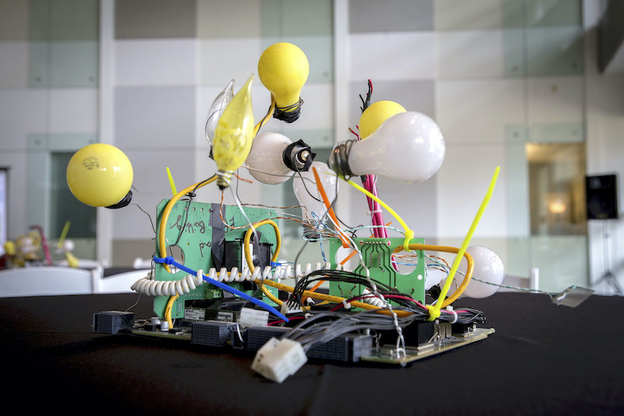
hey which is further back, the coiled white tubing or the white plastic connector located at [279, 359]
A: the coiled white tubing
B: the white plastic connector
A

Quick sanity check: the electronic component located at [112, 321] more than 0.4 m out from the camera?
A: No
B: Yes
B

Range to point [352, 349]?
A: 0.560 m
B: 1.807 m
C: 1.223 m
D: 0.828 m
A

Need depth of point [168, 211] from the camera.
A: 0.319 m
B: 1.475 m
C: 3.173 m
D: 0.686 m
D

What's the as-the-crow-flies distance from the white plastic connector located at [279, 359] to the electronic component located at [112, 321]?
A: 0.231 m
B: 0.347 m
A

